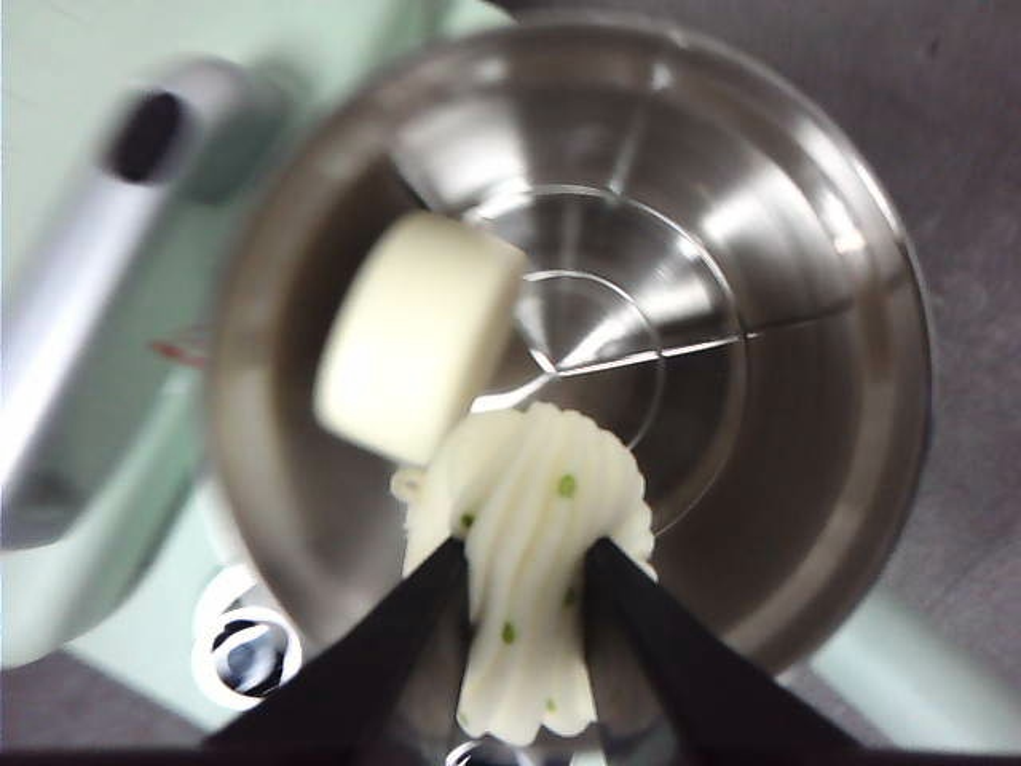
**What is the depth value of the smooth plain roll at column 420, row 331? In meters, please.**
Approximately 0.171m.

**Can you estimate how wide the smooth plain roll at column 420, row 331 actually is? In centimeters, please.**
Approximately 4.1cm.

